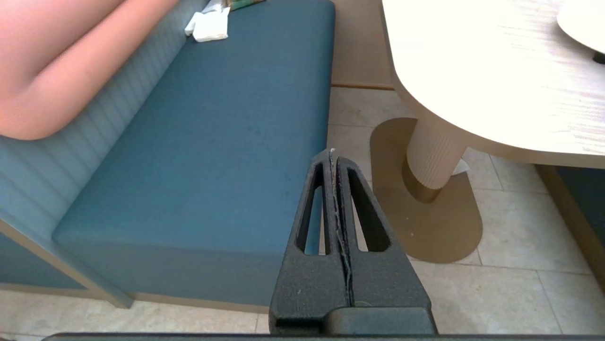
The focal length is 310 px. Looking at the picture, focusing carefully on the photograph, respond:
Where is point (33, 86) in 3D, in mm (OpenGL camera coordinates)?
(-443, 144, -510)

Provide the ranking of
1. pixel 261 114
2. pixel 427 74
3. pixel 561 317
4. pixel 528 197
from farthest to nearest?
pixel 528 197, pixel 561 317, pixel 261 114, pixel 427 74

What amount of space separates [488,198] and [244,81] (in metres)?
1.081

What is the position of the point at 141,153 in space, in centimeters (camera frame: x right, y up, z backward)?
(-38.4, 4.9, -73.8)

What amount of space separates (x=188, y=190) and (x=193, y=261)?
0.486 feet

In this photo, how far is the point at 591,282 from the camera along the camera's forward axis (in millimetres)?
1061

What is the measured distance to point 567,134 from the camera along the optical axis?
0.349m

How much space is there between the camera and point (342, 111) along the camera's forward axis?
1.596m

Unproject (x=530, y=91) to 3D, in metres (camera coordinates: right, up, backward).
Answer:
(0.298, 0.108, -0.403)

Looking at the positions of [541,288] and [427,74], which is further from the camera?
[541,288]

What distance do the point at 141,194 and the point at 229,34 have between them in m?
0.725

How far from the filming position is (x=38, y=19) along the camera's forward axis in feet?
1.686

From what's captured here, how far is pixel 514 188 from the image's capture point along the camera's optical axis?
51.84 inches

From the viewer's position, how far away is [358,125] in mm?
1525

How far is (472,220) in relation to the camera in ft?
3.914

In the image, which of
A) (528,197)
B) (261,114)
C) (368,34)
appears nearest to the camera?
(261,114)

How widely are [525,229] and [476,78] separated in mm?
1051

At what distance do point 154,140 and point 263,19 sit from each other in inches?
27.88

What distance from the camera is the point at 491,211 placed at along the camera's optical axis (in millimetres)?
1242

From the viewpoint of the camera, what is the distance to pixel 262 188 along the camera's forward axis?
665mm

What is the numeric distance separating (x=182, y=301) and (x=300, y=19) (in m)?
1.076

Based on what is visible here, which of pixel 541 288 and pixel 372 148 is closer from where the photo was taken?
pixel 541 288

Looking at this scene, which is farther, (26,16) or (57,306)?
(57,306)
